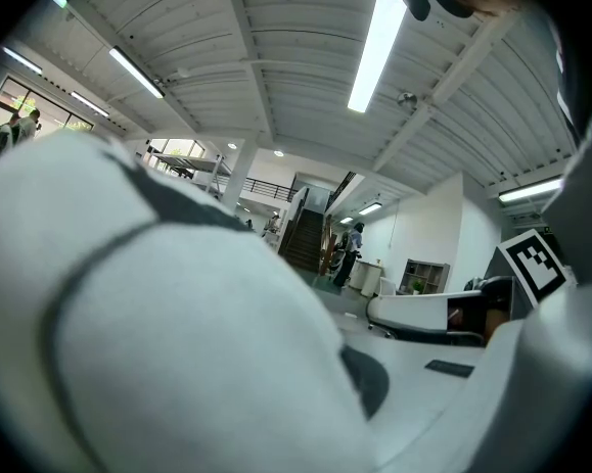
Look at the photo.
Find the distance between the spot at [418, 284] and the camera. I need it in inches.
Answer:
81.5in
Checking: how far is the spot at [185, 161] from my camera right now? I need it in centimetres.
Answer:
241.6cm
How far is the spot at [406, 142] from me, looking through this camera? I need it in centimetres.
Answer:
185.7cm
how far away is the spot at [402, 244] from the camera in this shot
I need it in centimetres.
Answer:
306.8cm
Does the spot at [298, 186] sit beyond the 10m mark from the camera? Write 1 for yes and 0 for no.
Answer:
0
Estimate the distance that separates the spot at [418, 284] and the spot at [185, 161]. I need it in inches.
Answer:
184.3in
